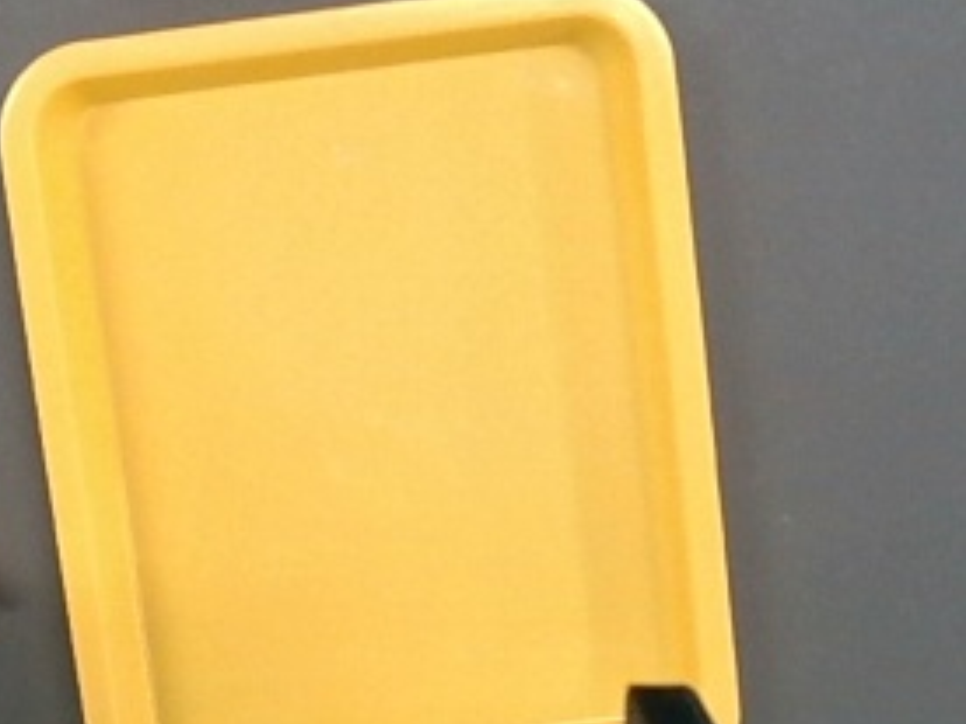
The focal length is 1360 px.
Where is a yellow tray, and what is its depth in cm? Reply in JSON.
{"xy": [365, 407], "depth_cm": 56.8}
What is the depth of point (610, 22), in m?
0.529
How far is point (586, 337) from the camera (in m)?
0.563
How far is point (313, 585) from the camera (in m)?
0.576
